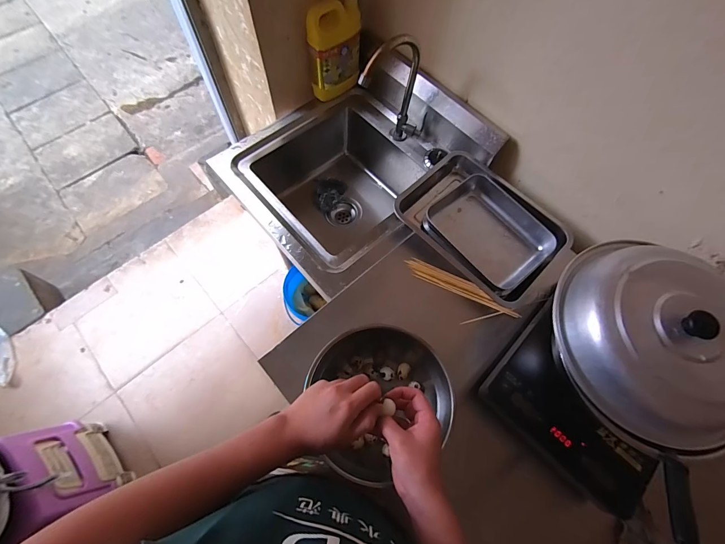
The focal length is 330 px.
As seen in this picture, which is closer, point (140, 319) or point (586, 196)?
point (586, 196)

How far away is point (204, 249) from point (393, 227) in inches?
49.10

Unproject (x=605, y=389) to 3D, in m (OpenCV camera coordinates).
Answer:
(0.348, 0.169, 0.472)

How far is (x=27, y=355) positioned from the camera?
1455mm

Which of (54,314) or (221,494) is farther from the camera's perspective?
(54,314)

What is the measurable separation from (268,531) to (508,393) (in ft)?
1.486

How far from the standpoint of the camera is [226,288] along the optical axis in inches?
62.81

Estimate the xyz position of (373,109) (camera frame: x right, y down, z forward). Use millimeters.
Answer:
(32, -474, 961)

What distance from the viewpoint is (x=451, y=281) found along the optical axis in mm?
718

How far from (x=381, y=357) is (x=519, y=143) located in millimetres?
583

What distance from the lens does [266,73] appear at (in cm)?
83.4

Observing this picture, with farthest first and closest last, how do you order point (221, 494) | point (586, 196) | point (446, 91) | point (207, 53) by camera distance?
point (207, 53)
point (446, 91)
point (586, 196)
point (221, 494)

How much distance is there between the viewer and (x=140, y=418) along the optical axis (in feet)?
4.433

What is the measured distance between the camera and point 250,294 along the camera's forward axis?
5.196 feet

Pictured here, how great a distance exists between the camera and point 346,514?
33.4 centimetres

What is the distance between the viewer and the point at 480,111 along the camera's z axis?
0.794 metres

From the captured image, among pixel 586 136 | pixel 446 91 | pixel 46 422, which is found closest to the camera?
pixel 586 136

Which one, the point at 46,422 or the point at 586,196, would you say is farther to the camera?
the point at 46,422

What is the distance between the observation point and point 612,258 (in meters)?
0.522

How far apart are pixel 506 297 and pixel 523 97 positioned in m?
0.430

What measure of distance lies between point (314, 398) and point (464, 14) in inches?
31.41

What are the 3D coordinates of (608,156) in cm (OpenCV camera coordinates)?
(48.2, -22.6, 64.4)

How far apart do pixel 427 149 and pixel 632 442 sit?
773mm
